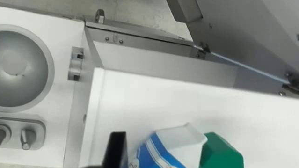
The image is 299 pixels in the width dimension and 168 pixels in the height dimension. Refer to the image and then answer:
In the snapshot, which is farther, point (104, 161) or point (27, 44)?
point (27, 44)

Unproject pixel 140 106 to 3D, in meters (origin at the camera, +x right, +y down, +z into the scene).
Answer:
(-0.008, 0.020, 0.312)

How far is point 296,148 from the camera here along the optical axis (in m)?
0.359

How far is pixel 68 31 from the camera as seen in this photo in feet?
2.161

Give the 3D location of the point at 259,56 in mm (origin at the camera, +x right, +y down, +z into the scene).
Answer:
(162, -40, 507)

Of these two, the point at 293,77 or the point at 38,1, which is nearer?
the point at 293,77

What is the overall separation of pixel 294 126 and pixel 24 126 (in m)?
0.509

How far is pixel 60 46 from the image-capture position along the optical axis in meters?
0.661

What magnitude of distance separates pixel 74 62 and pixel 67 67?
5.15 inches

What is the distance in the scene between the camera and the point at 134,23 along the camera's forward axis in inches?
45.75

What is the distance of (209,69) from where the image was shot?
56.5 centimetres

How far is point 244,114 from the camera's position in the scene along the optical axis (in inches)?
13.33

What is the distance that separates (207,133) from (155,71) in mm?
219

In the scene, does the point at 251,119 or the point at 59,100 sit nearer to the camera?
the point at 251,119

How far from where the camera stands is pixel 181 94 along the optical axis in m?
0.319

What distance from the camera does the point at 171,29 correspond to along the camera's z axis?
3.886 feet

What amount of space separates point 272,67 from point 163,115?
9.21 inches

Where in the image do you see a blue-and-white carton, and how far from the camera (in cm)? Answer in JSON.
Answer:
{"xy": [165, 160], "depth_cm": 28.0}
